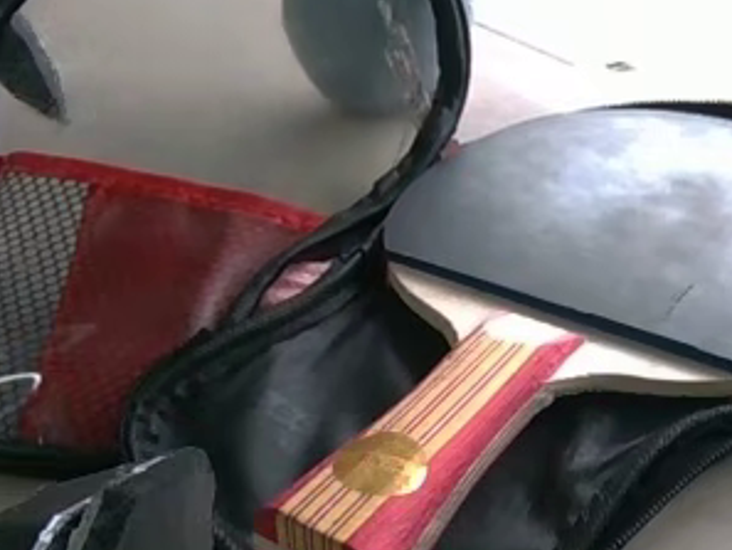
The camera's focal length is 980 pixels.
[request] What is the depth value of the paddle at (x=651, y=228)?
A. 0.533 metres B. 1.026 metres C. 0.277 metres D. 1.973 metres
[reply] C
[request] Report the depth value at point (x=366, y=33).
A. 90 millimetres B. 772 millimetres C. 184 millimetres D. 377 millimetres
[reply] D
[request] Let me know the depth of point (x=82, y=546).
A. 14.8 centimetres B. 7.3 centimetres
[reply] B
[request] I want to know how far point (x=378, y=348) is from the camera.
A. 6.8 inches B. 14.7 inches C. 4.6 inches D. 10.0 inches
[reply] D
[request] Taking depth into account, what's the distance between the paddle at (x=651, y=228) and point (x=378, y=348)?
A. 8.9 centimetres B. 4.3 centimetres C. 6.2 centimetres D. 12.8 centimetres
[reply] A
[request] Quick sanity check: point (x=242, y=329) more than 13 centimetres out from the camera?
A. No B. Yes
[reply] B
